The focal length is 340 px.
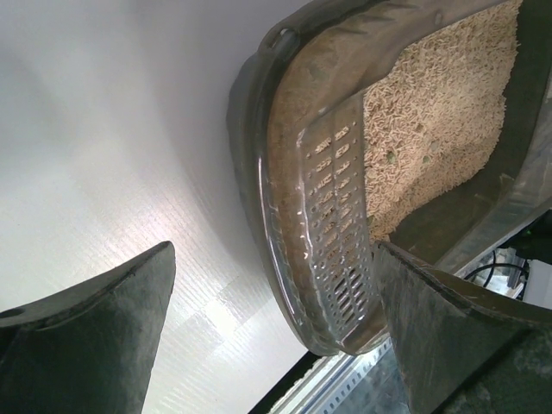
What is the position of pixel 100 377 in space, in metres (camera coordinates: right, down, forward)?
(-0.047, 0.044, 0.087)

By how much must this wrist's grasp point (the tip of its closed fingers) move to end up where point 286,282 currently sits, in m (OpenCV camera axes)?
(0.007, 0.025, 0.048)

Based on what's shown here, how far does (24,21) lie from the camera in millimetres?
137

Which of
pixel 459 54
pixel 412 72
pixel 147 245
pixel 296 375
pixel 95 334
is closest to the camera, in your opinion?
pixel 95 334

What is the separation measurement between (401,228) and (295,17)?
272 millimetres

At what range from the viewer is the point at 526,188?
0.374 meters

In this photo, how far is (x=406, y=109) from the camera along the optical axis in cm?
28.5

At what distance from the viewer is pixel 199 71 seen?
0.187m

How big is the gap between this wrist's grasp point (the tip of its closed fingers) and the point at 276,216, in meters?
0.030

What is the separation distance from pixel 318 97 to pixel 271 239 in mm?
77

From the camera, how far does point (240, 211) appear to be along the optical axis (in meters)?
0.240

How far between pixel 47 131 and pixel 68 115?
12mm

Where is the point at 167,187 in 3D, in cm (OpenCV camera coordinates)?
(-6.6, -1.2, 20.0)

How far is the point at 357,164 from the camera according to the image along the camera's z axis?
7.60 inches

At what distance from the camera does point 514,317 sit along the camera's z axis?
6.5 centimetres

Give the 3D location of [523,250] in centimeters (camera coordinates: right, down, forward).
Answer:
(33.5, 5.9, 45.5)

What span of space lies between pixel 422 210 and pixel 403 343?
29.6 cm

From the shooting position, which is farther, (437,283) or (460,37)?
(460,37)

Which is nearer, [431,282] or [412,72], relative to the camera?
[431,282]

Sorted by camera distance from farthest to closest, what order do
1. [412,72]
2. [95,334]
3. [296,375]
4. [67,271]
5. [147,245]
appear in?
1. [296,375]
2. [412,72]
3. [147,245]
4. [67,271]
5. [95,334]

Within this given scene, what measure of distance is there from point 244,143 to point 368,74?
0.215ft

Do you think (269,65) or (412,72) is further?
(412,72)

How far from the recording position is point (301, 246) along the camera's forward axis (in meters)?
0.185

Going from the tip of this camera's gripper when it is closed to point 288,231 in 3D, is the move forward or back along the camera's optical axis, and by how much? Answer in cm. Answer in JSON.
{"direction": "forward", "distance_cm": 3.0}

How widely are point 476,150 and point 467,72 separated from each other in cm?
11.8

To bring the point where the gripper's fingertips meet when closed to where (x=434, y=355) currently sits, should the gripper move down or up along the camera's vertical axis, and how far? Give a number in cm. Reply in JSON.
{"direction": "down", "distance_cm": 2.2}

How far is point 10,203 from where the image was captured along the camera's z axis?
0.155m
